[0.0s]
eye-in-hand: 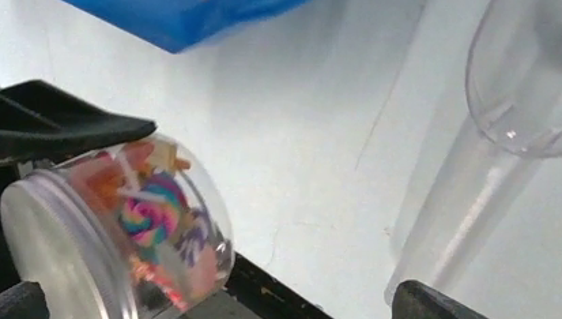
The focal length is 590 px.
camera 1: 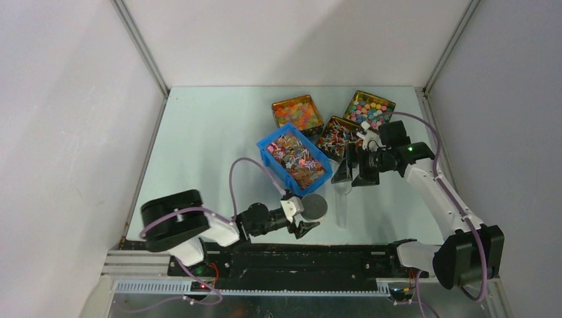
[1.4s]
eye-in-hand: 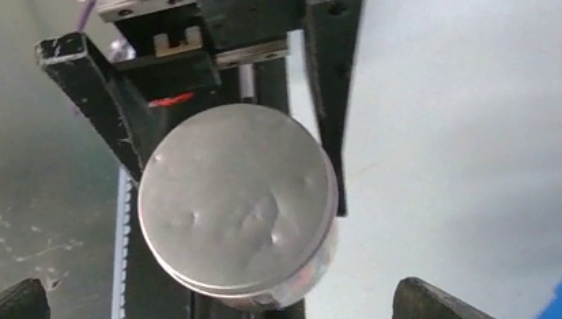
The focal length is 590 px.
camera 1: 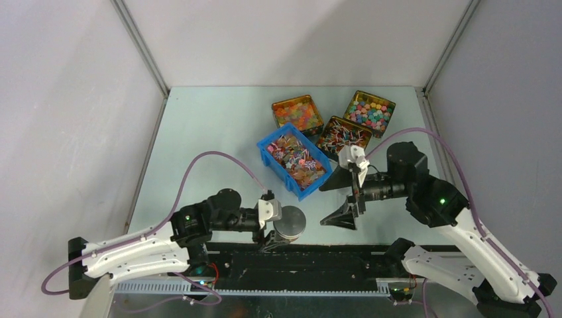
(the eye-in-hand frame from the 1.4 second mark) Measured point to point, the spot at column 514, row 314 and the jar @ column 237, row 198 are 291 mm apart.
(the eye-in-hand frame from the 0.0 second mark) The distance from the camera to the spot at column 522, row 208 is 267 mm.
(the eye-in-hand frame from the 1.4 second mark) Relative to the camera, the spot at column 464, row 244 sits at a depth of 471 mm.
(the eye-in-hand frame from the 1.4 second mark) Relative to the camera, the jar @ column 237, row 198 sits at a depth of 241 mm.
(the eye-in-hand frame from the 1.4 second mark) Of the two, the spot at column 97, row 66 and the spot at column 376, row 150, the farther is the spot at column 376, row 150.
